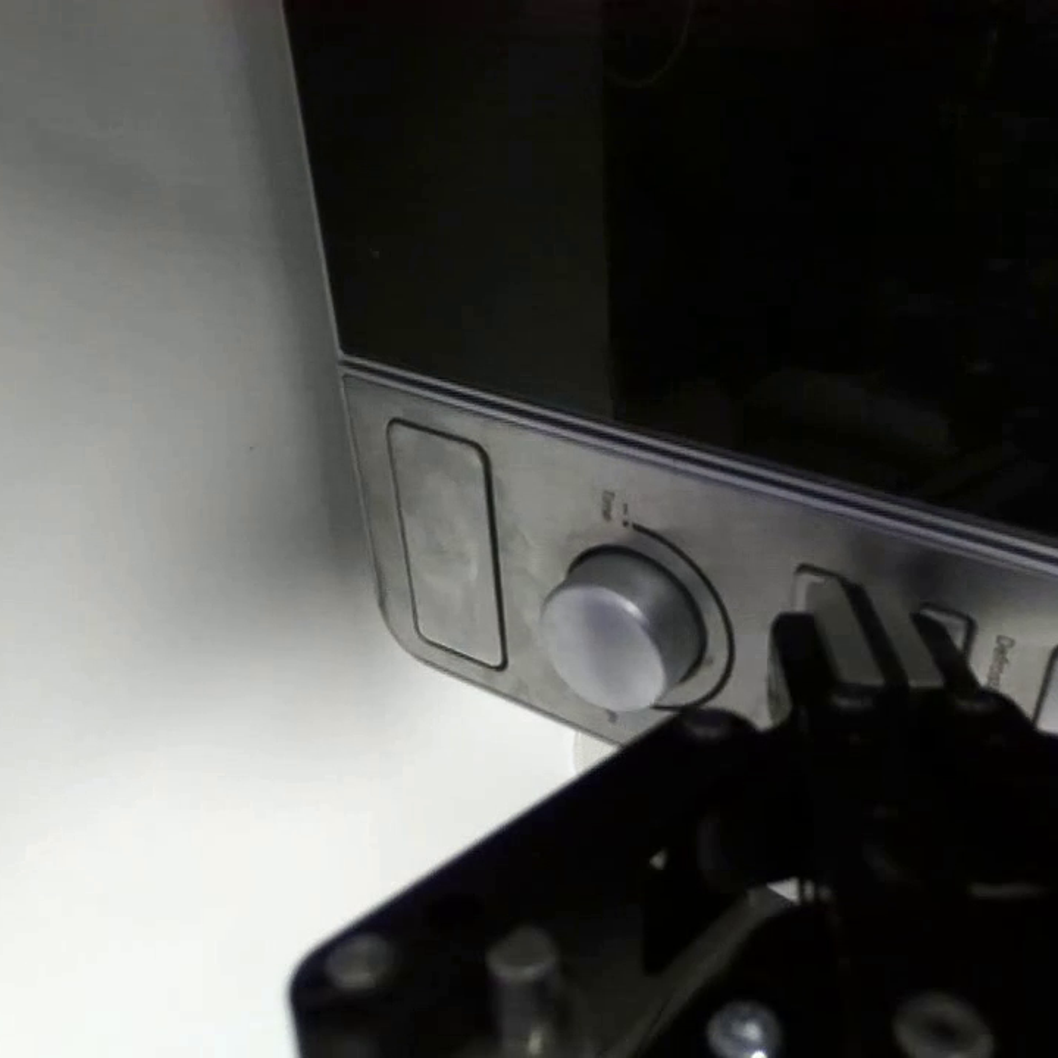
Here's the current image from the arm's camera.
### Quick check: width of the round knob seen at (623, 634) (cm)? Number only.
2.7

